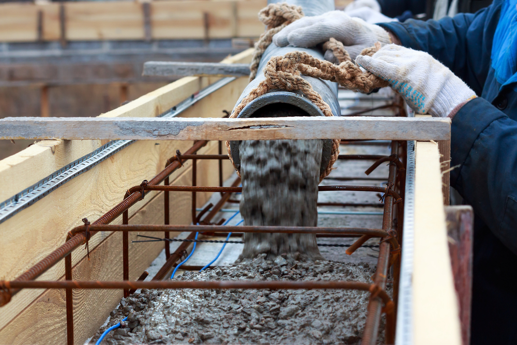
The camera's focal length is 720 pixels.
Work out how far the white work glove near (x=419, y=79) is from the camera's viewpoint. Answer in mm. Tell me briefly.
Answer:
It's roughly 1066 mm from the lens.
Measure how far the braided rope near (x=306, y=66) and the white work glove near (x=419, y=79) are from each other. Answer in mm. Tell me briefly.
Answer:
Close to 170 mm.
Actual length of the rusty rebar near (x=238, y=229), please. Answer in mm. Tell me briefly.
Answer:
I'd say 404 mm.
